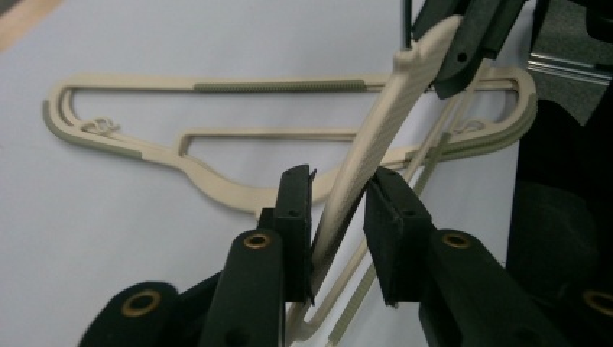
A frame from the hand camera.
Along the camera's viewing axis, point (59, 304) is 21 cm out.
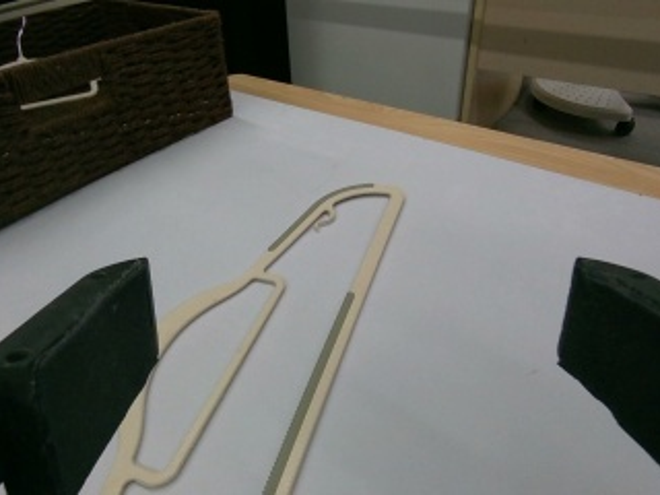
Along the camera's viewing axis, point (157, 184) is 44 cm out.
